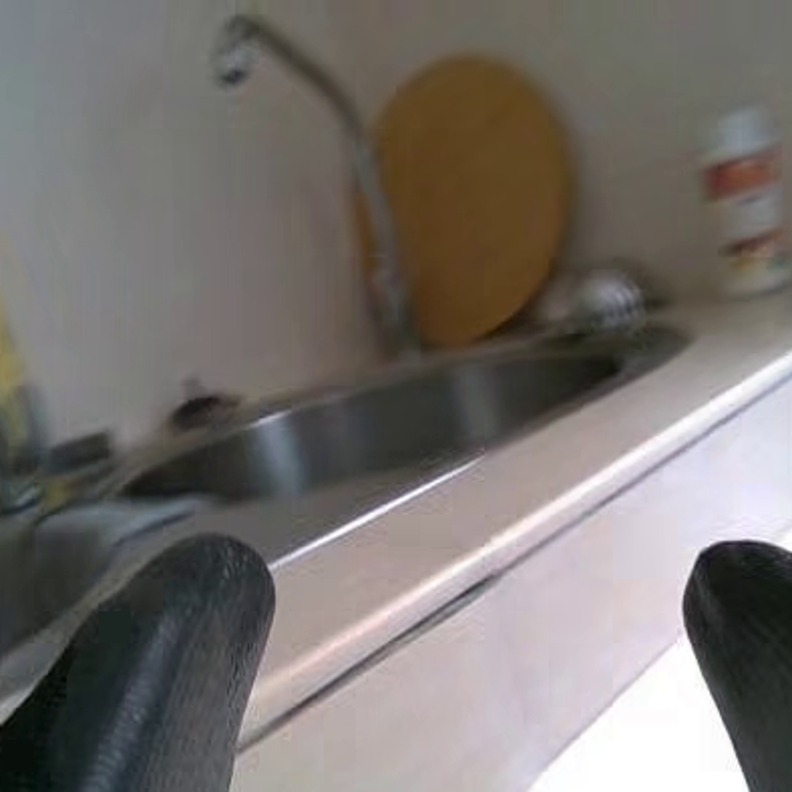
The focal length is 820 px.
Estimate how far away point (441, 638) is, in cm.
24.4
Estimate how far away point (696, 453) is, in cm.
35.8
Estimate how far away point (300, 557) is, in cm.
29.5
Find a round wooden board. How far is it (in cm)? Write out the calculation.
Location: (471, 145)
Edge pixels: (451, 59), (510, 316)
Span in the image = sqrt((510 - 451)**2 + (316 - 59)**2) = 264 px
Actual span ~ 28.3 cm
Depth = focal length * actual span / span in the image = 820 * 28.3 / 264 = 87.9 cm
